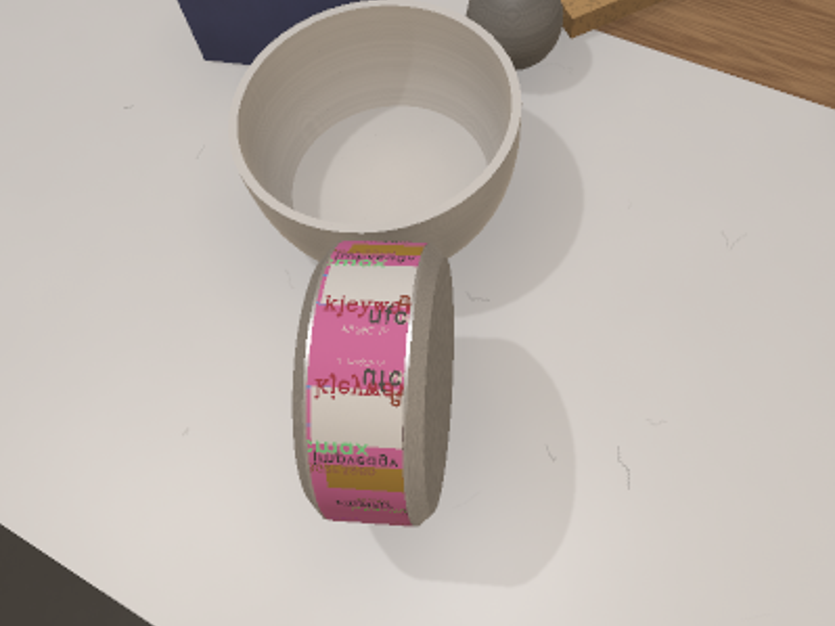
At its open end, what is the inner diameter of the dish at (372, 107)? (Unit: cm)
About 9.8cm.
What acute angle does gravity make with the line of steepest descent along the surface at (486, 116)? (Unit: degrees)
About 17°.
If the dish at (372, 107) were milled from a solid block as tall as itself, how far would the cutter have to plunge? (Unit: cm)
About 4.4cm.
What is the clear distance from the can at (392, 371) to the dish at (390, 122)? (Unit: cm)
About 0.8cm.
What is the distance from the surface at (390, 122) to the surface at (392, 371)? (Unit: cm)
About 17.1cm.
